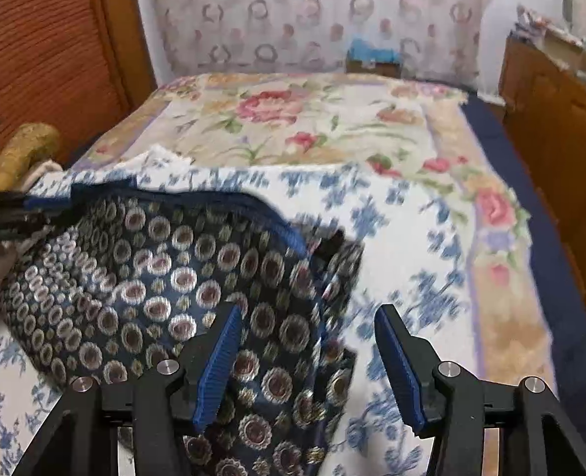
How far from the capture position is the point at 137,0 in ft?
4.568

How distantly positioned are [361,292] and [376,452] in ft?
0.342

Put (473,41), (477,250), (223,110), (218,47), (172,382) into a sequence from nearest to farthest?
(172,382), (477,250), (223,110), (473,41), (218,47)

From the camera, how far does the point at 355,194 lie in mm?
261

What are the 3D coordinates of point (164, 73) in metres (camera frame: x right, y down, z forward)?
(-0.995, -1.236, 1.921)

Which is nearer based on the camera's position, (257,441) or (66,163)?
(257,441)

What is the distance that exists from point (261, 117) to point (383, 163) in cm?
46.7

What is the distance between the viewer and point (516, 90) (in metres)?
1.304

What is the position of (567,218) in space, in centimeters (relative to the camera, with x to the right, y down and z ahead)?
(118.6, -7.4, 91.7)

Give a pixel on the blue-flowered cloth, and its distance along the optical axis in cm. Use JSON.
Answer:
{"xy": [405, 258], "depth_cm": 21.2}

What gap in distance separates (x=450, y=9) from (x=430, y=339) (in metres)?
1.953

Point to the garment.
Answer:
[142,277]

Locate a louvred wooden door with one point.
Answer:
[19,25]

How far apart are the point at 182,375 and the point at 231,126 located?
3.196ft

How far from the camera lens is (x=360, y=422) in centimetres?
14.2

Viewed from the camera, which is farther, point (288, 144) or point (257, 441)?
point (288, 144)

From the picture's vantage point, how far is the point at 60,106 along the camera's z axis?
790 mm

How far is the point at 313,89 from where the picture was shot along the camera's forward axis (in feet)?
3.611

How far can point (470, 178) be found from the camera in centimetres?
67.0

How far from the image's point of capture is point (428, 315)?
18.0 centimetres
